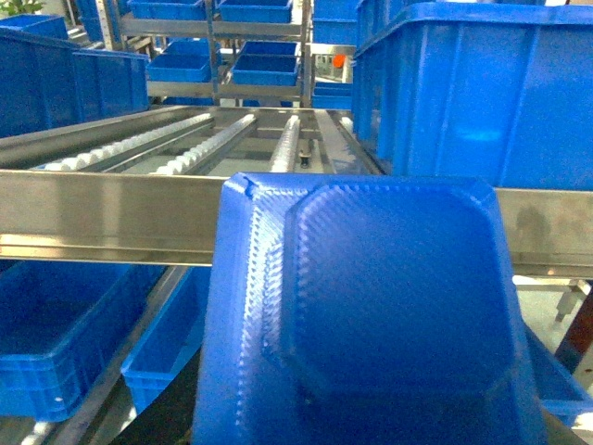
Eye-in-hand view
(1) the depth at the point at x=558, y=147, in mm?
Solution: Approx. 357 millimeters
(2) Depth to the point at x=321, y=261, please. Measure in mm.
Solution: Approx. 65 millimeters
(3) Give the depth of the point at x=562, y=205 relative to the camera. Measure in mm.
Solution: Approx. 327 millimeters
